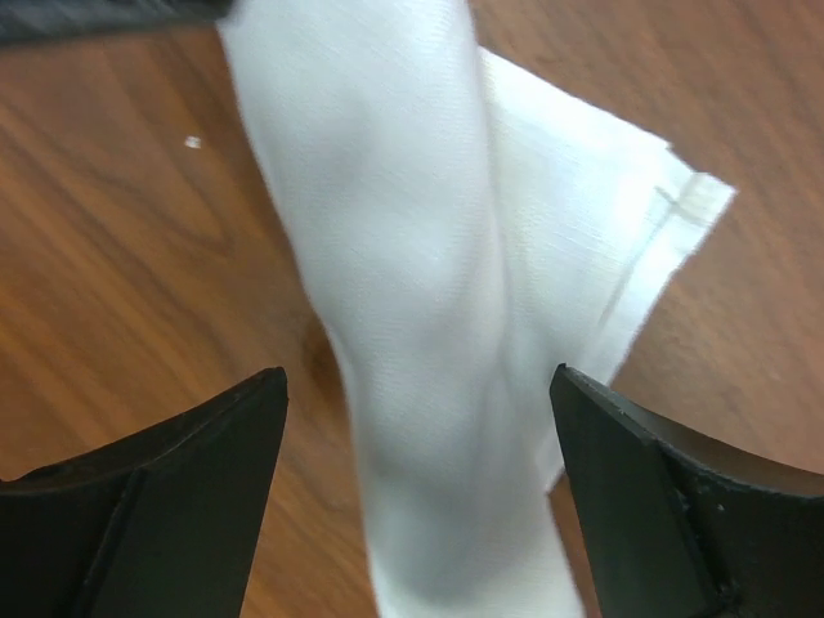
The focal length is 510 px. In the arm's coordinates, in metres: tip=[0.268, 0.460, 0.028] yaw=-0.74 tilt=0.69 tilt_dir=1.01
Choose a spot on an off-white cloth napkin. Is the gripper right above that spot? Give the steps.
Off-white cloth napkin: pixel (491, 232)
Going straight down, the gripper lands at: (417, 377)
Gap right in the picture ≈ 0.020 m
Gap up in the picture ≈ 0.043 m
Picture right, in the arm's axes = (cos(yaw), sin(yaw)) = (cos(-0.74), sin(-0.74)) = (0.738, -0.674)
Picture up, in the arm's axes = (-sin(yaw), cos(yaw)) = (0.674, 0.738)
Move = gap right × picture right + gap up × picture up = 0.020 × (0.738, -0.674) + 0.043 × (0.674, 0.738) = (0.044, 0.018) m
Goal = tip + move = (0.268, 0.460) + (0.044, 0.018) = (0.312, 0.478) m
Length of the move = √(0.044² + 0.018²) = 0.048 m
Lined up (within 0.02 m)? 0.048 ≥ 0.02, so no
